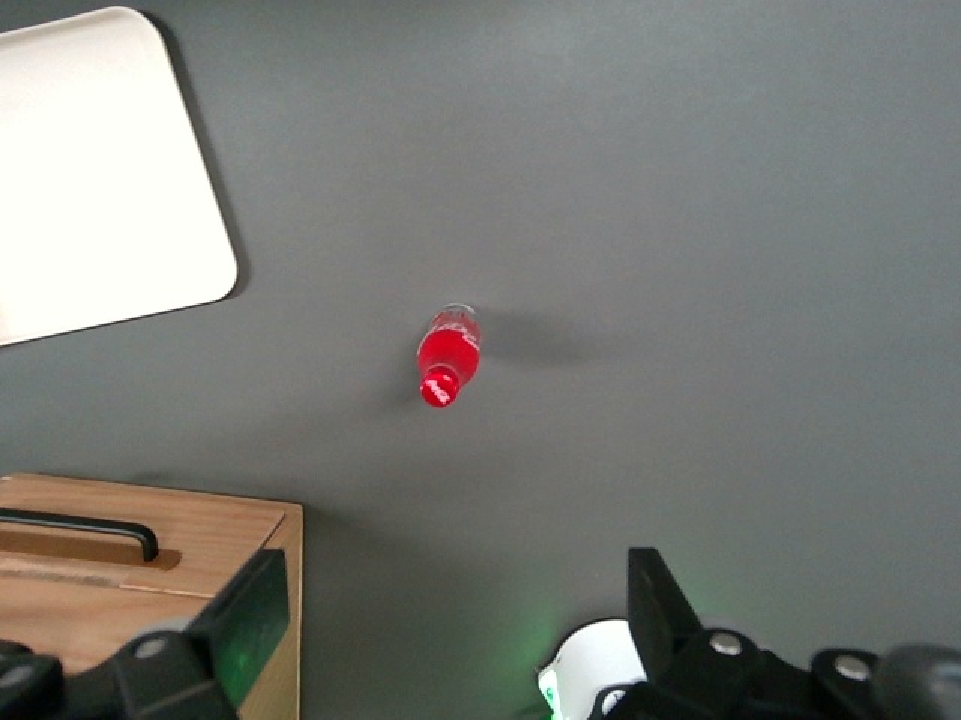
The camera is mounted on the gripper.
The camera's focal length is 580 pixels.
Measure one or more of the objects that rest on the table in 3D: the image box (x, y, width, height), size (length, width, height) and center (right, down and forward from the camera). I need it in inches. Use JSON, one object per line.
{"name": "red bottle", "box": [417, 303, 63, 105], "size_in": [2.0, 1.9, 6.1], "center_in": [-1.0, -0.4, 20.1]}

